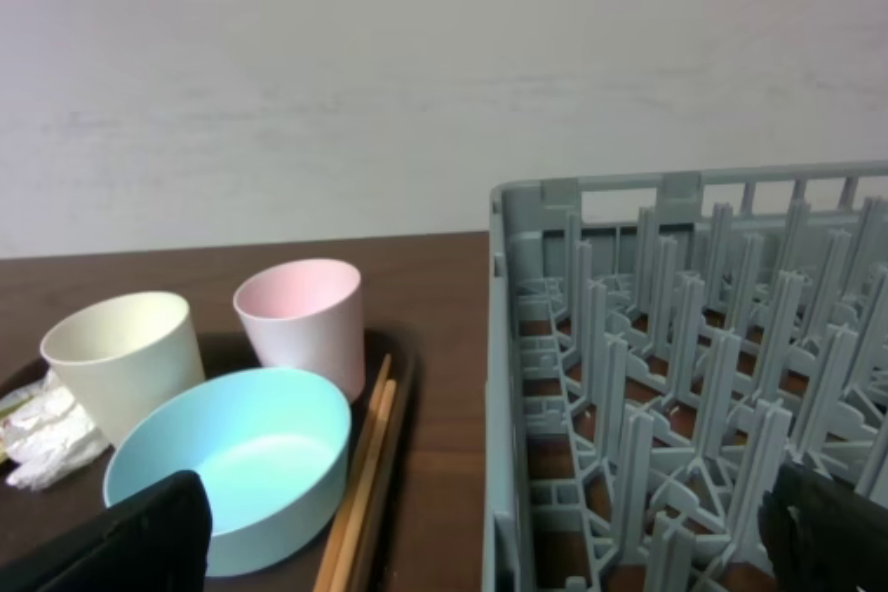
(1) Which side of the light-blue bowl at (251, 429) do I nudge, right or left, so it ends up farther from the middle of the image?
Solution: right
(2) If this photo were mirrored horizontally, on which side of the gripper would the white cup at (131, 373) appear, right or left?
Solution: right
